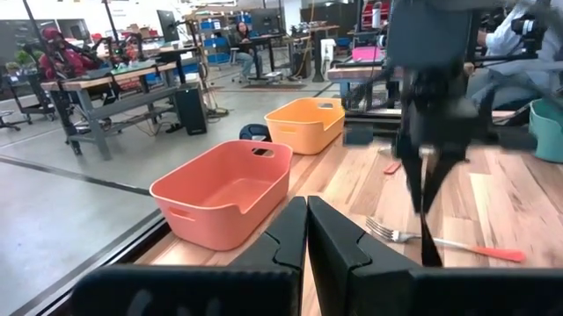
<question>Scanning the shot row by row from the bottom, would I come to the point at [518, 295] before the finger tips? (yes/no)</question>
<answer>Yes.</answer>
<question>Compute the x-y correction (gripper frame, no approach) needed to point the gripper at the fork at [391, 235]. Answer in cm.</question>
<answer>12.9 centimetres to the right, 16.1 centimetres down.</answer>
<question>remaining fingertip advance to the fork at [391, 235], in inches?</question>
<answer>8.5 inches.</answer>
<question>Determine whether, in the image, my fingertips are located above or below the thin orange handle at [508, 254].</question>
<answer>Above.</answer>
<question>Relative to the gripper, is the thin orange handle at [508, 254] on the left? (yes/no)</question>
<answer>No.</answer>
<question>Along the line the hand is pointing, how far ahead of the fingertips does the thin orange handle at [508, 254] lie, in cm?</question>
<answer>16.5 centimetres.</answer>
